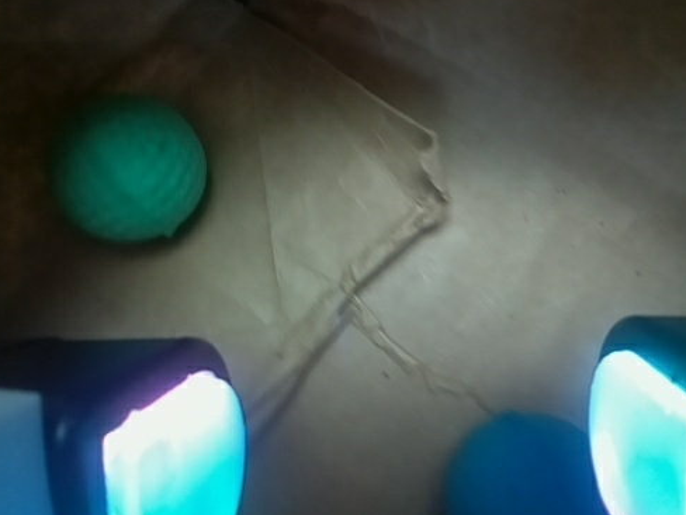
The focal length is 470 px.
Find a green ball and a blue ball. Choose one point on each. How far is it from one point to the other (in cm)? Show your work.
Green ball: at (130, 170), depth ≈ 11.3 cm
Blue ball: at (518, 474), depth ≈ 11.6 cm
Difference in the image plane ≈ 12.5 cm
Depth difference = 11.6 − 11.3 = 0.3 cm
Distance = √(difference in the image plane² + depth difference²) = √(12.5² + 0.3²) = 12.5 cm
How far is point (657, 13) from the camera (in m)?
0.10
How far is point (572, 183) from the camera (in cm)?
13.8
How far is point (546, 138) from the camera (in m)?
0.14
